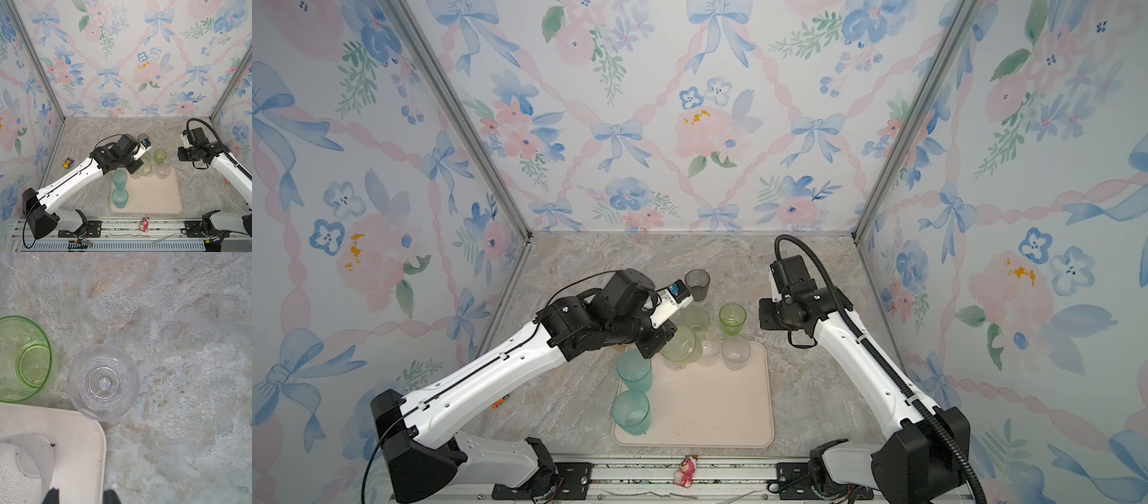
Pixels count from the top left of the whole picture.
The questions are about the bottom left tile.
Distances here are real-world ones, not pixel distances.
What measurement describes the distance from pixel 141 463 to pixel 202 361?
13.1 cm

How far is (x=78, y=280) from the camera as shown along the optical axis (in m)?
0.267

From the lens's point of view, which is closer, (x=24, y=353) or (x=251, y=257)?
(x=24, y=353)

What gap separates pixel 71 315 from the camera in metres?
0.266

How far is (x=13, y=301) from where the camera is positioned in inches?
10.23

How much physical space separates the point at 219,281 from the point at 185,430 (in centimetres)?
16.6

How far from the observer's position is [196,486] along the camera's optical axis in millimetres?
272

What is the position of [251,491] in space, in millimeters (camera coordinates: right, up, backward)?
(132, -116, -277)

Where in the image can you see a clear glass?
(103, 383)

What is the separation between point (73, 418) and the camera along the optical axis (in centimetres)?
25.8

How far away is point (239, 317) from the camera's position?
11.07 inches

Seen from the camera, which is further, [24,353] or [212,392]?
[212,392]

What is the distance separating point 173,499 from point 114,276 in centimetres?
25.4

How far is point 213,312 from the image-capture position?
0.279 meters

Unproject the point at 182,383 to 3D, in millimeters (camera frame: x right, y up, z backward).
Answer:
(62, -6, -274)

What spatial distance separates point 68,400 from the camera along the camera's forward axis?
0.265 metres

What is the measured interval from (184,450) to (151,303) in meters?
0.166
